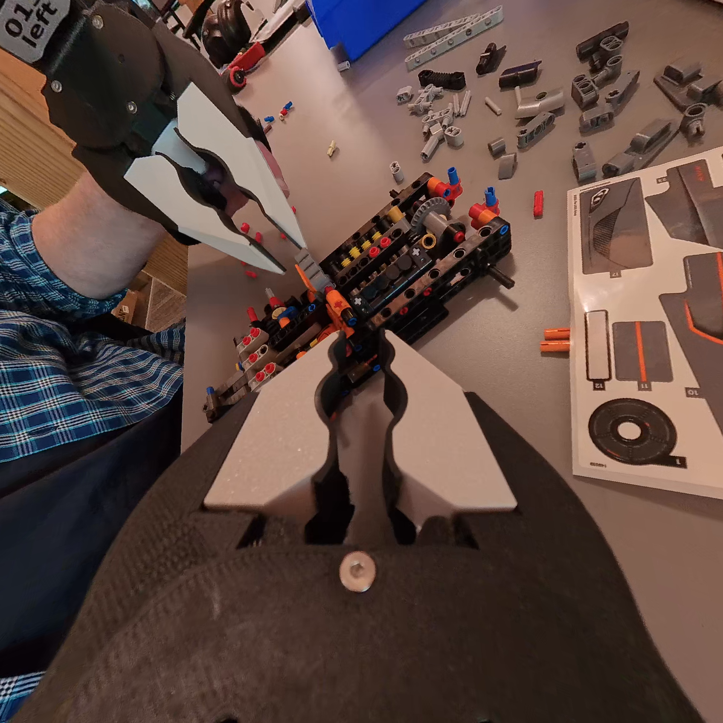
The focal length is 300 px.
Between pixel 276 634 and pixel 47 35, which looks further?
pixel 47 35

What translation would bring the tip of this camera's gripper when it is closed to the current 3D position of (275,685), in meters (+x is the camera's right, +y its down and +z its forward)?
(-0.011, 0.056, -0.114)

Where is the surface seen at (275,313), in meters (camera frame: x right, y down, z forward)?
(-0.055, -0.030, 0.194)

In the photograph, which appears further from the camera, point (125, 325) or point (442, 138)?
point (125, 325)

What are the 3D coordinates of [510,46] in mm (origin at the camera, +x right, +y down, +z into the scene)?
(119, -252, 243)

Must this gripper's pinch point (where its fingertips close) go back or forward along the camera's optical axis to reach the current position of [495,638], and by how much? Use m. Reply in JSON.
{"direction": "back", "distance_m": 0.110}

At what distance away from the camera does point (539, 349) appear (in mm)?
143

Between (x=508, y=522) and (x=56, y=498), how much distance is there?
29.2cm

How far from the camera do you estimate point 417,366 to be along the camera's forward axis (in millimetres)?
106

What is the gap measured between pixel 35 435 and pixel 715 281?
0.405m

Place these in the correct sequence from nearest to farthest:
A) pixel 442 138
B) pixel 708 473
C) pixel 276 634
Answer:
pixel 276 634
pixel 708 473
pixel 442 138

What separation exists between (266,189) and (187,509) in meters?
0.173

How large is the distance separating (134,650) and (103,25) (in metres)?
0.267

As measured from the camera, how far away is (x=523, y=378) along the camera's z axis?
0.141 metres

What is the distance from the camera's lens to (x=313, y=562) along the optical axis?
5.0 cm

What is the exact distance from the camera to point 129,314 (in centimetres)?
229.9

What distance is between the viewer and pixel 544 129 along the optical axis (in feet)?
0.628

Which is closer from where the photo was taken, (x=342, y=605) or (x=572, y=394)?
(x=342, y=605)

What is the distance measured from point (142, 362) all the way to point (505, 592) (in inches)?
15.36

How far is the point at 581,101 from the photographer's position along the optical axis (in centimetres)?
18.2

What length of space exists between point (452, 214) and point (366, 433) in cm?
15.3

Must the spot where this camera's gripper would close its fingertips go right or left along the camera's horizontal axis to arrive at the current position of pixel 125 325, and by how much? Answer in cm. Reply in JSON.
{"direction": "left", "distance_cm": 37.4}

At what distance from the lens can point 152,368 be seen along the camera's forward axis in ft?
1.080

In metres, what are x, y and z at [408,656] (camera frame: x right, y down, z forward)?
(0.006, 0.040, 0.041)

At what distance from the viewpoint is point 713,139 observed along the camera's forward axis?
0.466 feet

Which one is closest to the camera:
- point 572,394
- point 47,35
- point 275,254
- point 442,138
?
point 572,394

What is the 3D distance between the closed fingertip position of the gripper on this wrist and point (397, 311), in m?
0.022
